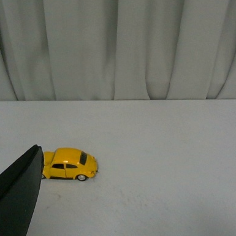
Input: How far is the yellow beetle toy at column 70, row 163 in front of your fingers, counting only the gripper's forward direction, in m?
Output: 0.198 meters.
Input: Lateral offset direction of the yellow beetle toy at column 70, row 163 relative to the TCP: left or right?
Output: Left.
